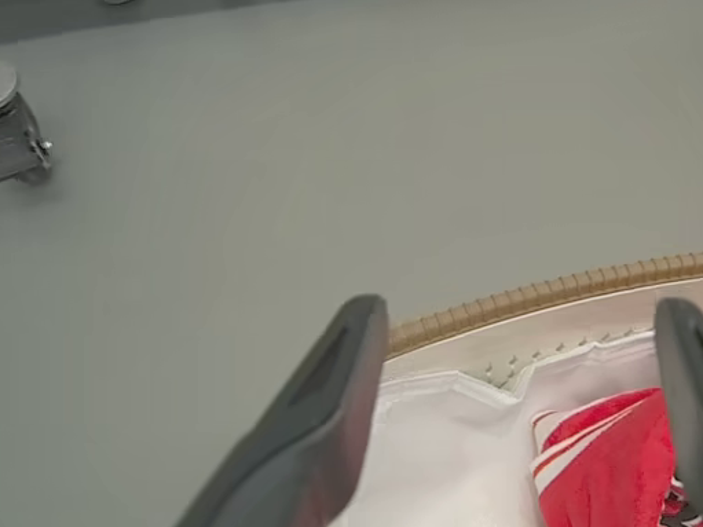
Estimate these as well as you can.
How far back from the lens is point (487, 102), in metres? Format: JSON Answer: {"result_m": 0.585}
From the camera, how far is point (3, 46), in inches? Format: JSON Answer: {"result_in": 26.9}
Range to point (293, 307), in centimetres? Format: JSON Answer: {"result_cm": 49.2}
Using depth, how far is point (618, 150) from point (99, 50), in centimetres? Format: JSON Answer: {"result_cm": 46.6}
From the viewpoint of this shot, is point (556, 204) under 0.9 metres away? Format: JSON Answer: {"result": true}
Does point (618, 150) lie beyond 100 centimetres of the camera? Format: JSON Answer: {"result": false}
